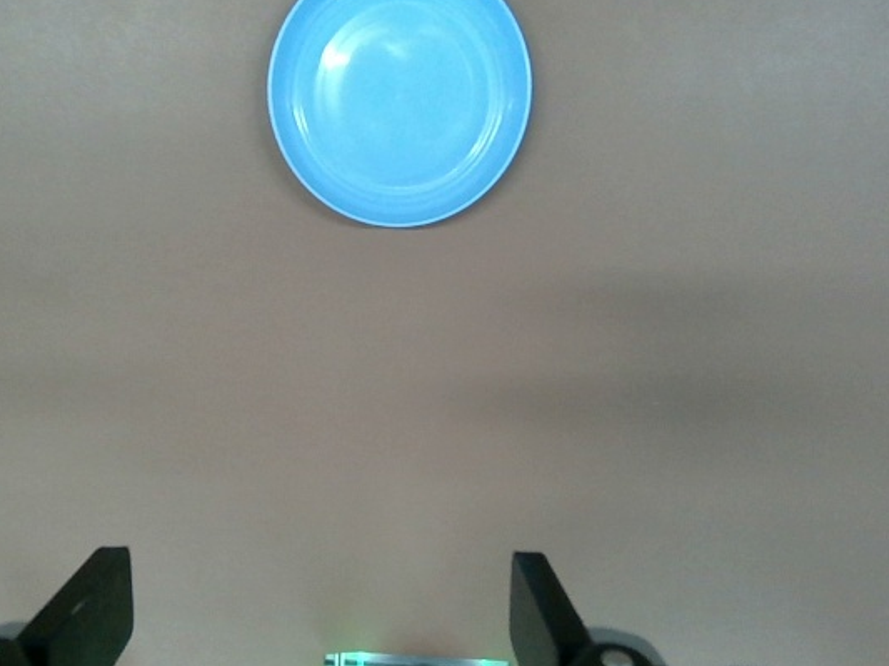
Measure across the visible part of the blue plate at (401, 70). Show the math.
Physical size ≈ 20.3 cm
Edges: (269, 87), (531, 87)
Size in the image = 531 - 269 = 262 px
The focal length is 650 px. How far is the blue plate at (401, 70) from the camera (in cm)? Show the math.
Distance = focal length * physical size / size in the image = 650 * 20.3 / 262 = 50.4 cm
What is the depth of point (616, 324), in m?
0.565
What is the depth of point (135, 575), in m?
0.661
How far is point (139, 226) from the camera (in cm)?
55.0
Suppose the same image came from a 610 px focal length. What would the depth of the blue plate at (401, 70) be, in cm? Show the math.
Distance = focal length * physical size / size in the image = 610 * 20.3 / 262 = 47.3 cm
